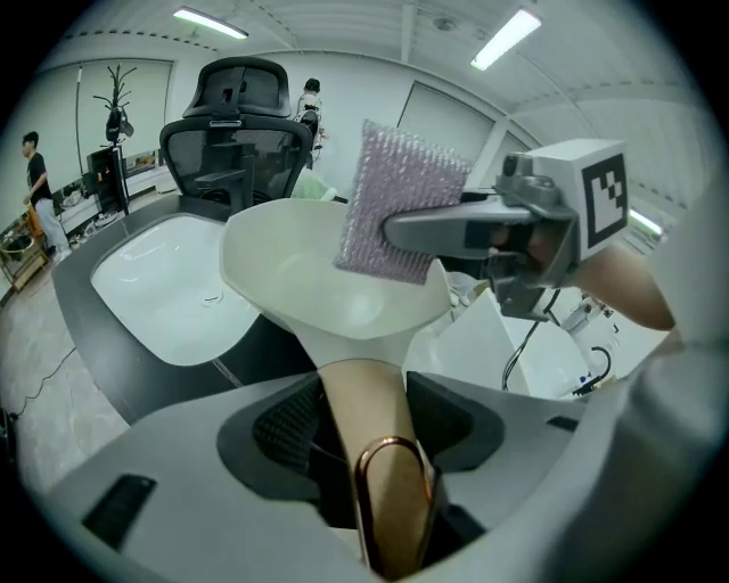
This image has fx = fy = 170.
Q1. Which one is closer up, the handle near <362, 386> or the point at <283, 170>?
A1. It looks like the handle near <362, 386> is nearer.

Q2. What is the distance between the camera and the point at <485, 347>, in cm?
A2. Looks like 81.4 centimeters.

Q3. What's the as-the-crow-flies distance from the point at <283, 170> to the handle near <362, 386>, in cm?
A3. 69.3 centimeters

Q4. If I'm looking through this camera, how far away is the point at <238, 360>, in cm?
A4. Roughly 16.0 centimeters from the viewpoint.

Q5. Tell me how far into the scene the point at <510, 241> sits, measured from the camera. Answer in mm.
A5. The point at <510, 241> sits about 93 millimeters away.

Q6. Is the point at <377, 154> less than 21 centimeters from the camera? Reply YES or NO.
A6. YES

